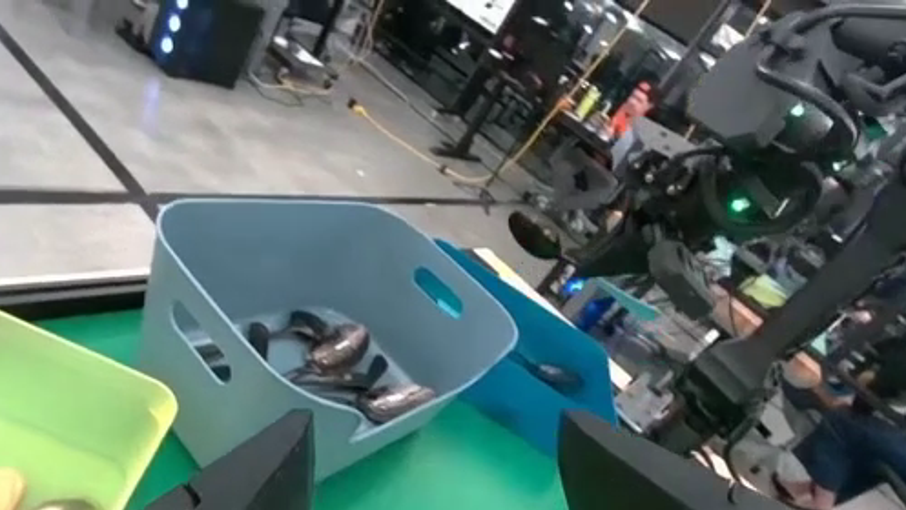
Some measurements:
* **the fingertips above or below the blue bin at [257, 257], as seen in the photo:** below
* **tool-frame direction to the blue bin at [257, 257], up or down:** down
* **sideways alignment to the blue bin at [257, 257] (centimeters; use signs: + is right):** -10.9
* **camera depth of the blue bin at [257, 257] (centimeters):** 45.7
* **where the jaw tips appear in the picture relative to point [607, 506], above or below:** above
